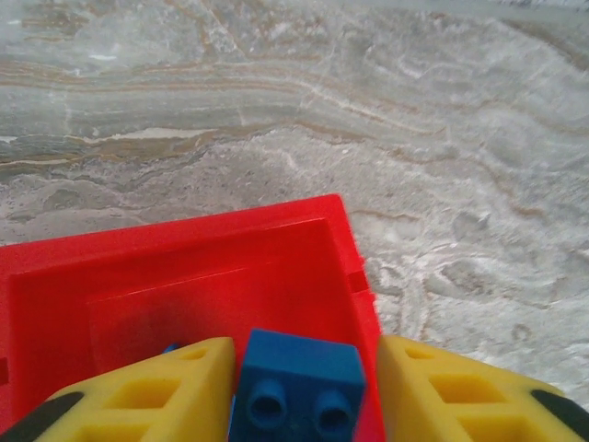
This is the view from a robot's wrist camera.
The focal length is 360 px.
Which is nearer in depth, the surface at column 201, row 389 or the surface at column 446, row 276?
the surface at column 201, row 389
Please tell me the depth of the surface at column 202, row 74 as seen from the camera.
228 millimeters
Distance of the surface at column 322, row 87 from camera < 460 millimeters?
yes
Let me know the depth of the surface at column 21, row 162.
184 millimeters
